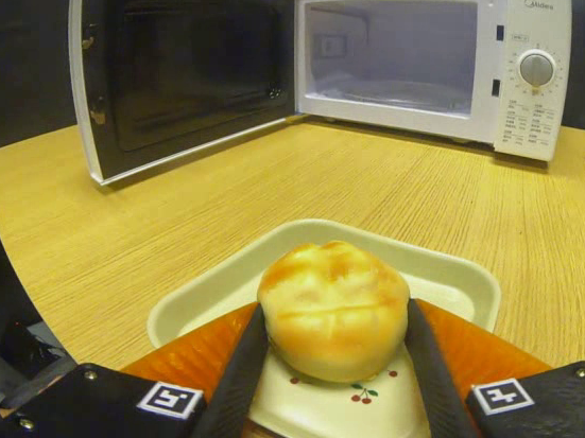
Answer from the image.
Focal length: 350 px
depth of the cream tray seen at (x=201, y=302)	8 inches
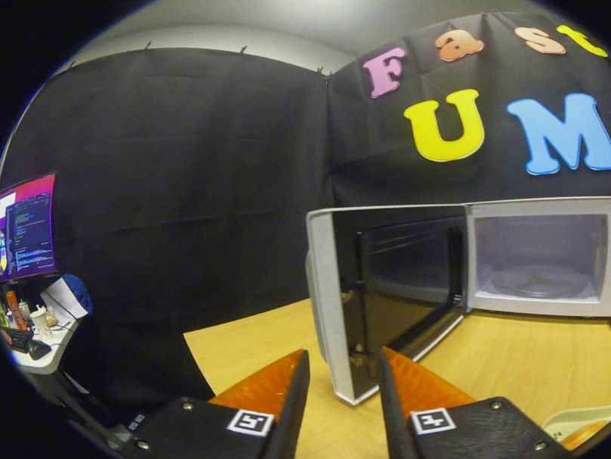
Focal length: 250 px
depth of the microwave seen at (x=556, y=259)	14 inches
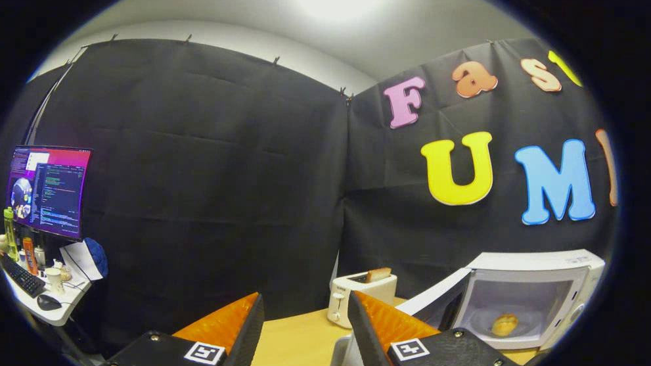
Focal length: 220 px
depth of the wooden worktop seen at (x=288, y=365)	10 inches
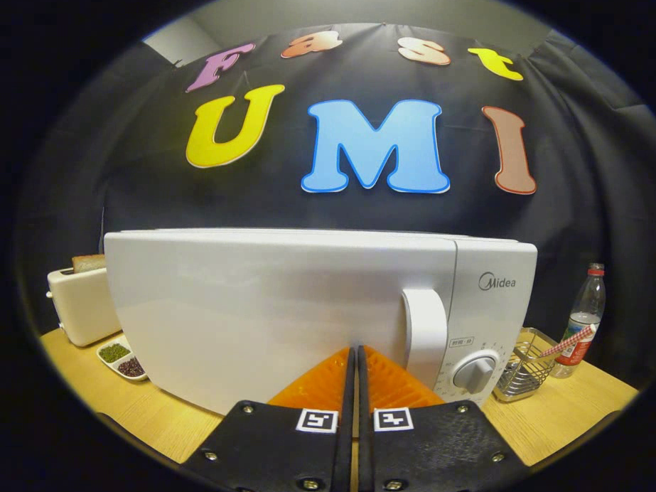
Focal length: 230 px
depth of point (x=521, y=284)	4 inches
